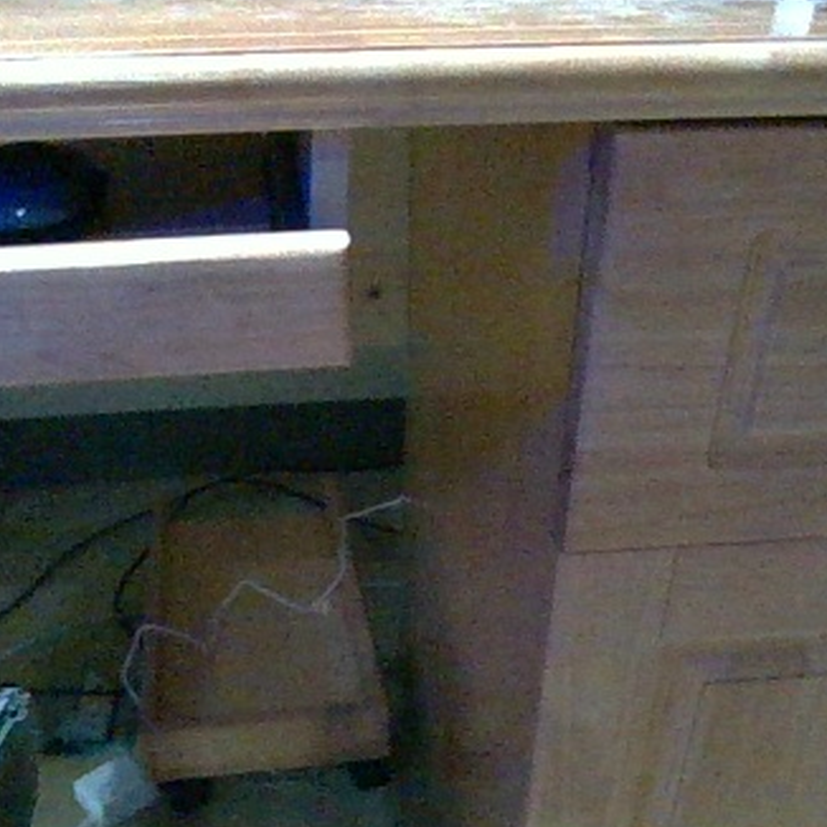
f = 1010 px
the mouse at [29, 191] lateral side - left
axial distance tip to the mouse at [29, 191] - 12.3in
